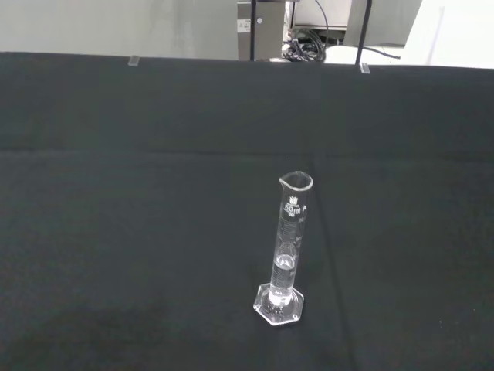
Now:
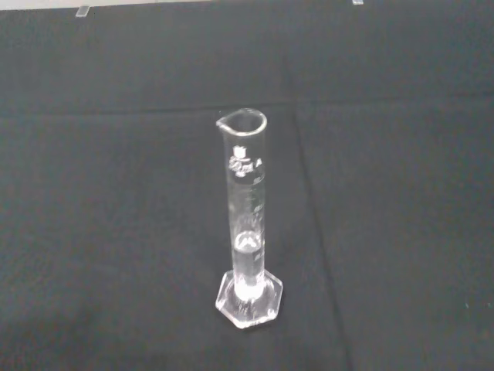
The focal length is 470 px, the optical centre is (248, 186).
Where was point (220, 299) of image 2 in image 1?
[257, 303]
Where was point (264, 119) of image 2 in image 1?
[311, 180]
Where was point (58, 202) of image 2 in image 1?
[128, 221]
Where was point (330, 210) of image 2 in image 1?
[340, 243]
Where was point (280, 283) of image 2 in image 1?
[302, 296]
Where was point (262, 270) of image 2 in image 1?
[292, 284]
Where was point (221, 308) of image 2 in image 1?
[258, 309]
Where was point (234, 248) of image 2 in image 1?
[275, 265]
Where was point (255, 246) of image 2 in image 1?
[290, 265]
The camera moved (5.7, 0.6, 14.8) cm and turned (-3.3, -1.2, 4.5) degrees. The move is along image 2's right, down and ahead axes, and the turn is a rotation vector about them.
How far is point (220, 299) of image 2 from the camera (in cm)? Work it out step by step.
In image 1: (257, 303)
Lens distortion: small
With the camera's turn undone = (257, 303) rotated by (3.3, 1.2, -4.5) degrees = (275, 273)
Shift in x = 275 − 220 = 55 px
Pixels from centre = 275 − 248 = 27 px
Depth = (focal length × move right − pixels from centre × move ahead) ÷ shift = (470 × 5.7 − 27 × 14.8) ÷ 55 = (2679 − 399.6) ÷ 55 = 2279.4 ÷ 55 = 41.4 cm
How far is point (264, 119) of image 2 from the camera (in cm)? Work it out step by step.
In image 1: (311, 180)
Lens distortion: small
With the camera's turn undone = (311, 180) rotated by (3.3, 1.2, -4.5) degrees = (319, 147)
Shift in x = 319 − 264 = 55 px
Pixels from centre = 319 − 248 = 71 px
Depth = (focal length × move right − pixels from centre × move ahead) ÷ shift = (470 × 5.7 − 71 × 14.8) ÷ 55 = (2679 − 1050.8) ÷ 55 = 1628.2 ÷ 55 = 29.6 cm
